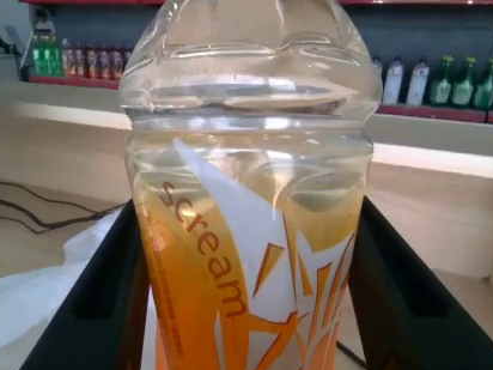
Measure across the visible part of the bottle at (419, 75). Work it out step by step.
Actual size ~ 20.1 cm
Edges: (413, 104), (423, 58)
Size in pixels = sqrt((423 - 413)**2 + (104 - 58)**2) = 47 px
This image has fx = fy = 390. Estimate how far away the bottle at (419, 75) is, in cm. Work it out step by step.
Distance = focal length * actual size / size in pixels = 390 * 20.1 / 47 = 166.8 cm
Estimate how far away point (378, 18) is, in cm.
169.1
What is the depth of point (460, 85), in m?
1.543
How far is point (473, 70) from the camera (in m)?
1.550
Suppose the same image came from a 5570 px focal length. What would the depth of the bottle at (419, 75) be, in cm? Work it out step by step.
Distance = focal length * actual size / size in pixels = 5570 * 20.1 / 47 = 2382.1 cm
